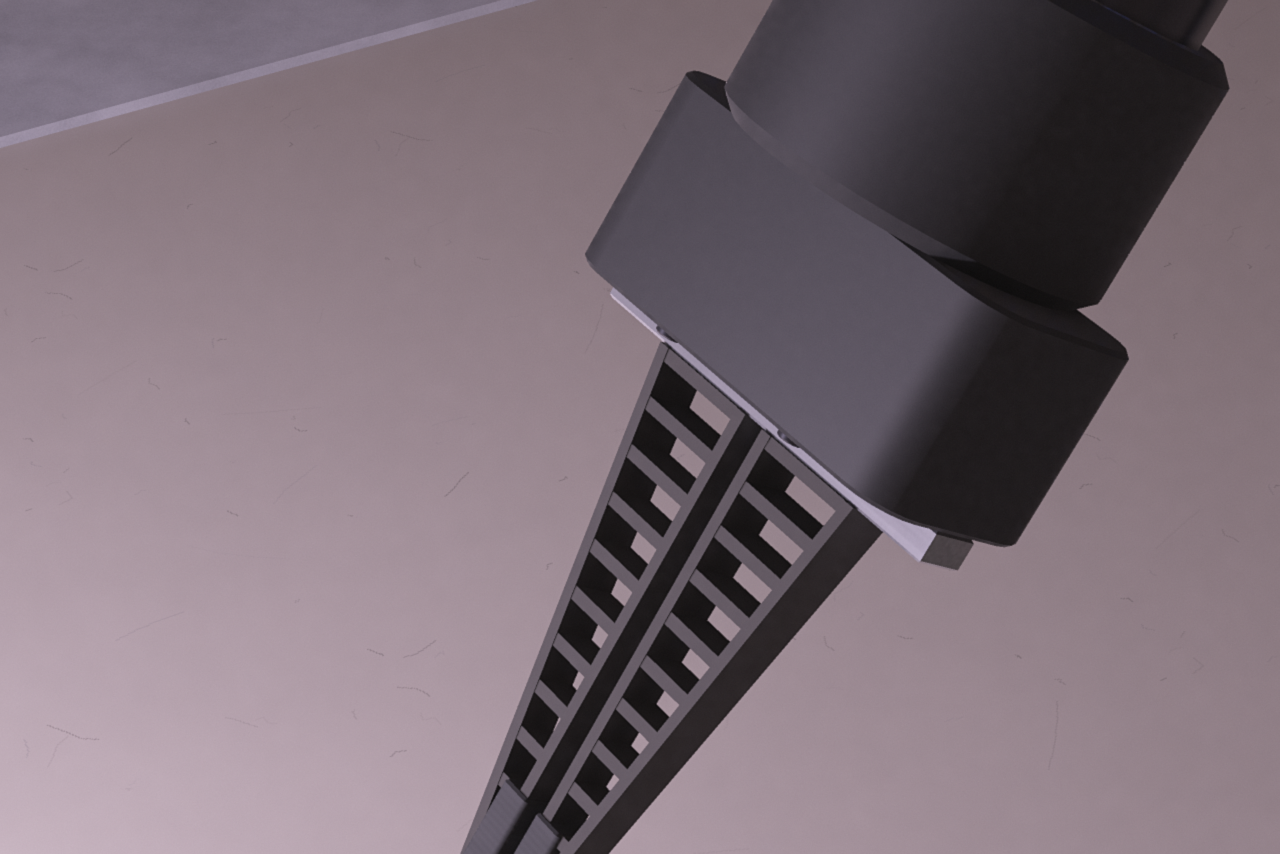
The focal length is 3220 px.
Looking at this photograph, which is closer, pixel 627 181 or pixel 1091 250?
pixel 1091 250

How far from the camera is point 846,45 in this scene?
49.3cm

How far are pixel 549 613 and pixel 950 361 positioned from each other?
2.250 feet

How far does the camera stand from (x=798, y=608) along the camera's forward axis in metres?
0.526

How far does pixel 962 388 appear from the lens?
1.606ft

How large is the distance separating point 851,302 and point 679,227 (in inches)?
1.61

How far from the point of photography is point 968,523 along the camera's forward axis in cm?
50.5

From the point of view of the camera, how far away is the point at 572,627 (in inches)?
21.93

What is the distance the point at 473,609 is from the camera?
1167mm

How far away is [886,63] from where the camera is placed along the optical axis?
1.605 feet

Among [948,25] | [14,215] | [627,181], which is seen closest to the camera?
[948,25]

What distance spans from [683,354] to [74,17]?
1.034 metres

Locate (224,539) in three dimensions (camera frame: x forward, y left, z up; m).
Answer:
(1.199, 0.155, -0.042)

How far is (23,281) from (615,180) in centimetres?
26.2

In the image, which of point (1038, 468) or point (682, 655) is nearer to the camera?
point (1038, 468)

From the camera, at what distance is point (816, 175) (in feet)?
1.626

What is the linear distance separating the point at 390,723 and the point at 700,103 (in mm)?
609

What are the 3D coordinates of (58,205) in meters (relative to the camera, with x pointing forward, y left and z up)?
(1.394, 0.252, 0.096)

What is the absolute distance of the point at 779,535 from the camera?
47.50 inches

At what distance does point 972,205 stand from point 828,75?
0.030m

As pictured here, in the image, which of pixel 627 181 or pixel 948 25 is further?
pixel 627 181

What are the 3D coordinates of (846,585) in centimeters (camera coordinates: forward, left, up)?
(118.2, -7.6, -5.8)

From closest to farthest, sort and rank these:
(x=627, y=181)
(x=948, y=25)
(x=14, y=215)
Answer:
1. (x=948, y=25)
2. (x=627, y=181)
3. (x=14, y=215)
